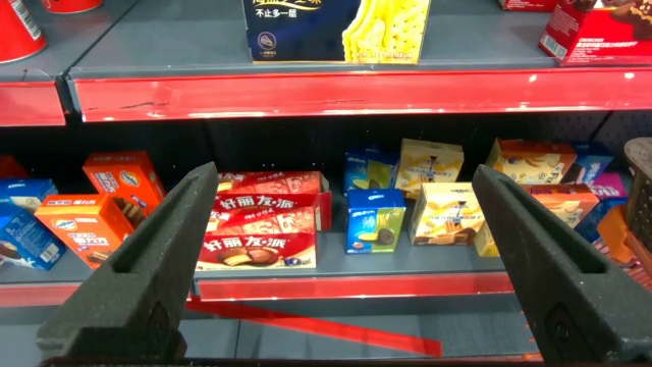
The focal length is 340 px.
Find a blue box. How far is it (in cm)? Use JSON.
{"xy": [377, 205], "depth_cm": 57.0}
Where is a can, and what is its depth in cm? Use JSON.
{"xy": [21, 32], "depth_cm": 33.0}
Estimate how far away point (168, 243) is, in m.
0.084
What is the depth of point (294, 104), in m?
0.329
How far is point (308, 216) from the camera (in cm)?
57.3
